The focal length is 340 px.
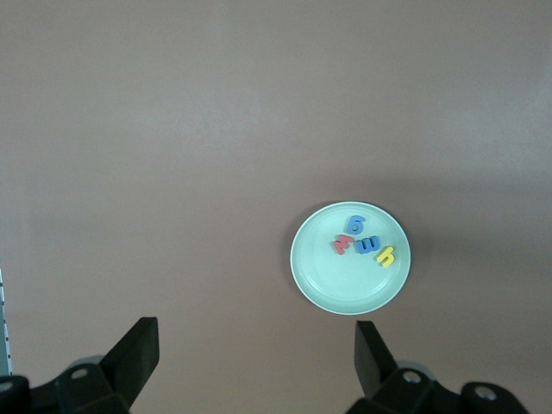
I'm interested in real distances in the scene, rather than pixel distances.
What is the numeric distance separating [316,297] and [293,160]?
243mm

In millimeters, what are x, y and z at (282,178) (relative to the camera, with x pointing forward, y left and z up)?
(576, -7, 54)

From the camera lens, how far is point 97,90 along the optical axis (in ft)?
1.90

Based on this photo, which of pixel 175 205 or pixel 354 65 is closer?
pixel 354 65

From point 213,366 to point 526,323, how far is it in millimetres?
577

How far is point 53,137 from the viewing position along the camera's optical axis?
60.0cm

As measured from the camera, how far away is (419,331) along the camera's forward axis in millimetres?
600

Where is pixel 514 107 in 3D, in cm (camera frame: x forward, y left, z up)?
(52.3, -37.2, 16.3)

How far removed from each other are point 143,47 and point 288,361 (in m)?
0.62

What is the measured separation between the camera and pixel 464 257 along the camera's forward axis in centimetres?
57.0

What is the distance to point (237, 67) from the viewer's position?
0.55 meters

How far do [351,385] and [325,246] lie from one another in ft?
0.92

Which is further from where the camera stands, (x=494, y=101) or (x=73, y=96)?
(x=73, y=96)

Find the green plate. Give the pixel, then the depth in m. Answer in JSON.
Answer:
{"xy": [332, 285], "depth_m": 0.596}

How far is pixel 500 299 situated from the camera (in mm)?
577

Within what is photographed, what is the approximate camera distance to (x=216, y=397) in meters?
0.66

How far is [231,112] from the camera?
0.56 m

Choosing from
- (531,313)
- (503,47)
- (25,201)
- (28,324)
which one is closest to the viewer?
(503,47)
